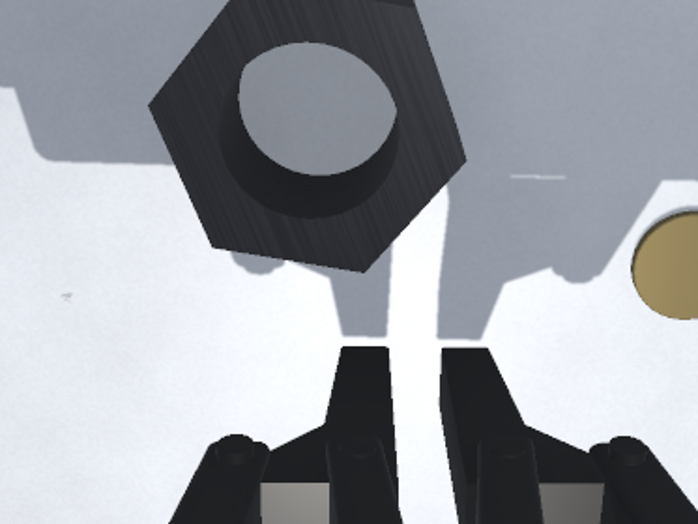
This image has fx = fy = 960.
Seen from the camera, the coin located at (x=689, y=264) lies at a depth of 157 millimetres.
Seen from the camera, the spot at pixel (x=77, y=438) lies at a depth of 176 millimetres.
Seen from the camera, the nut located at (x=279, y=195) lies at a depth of 142 millimetres.
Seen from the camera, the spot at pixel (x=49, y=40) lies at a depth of 148 millimetres.
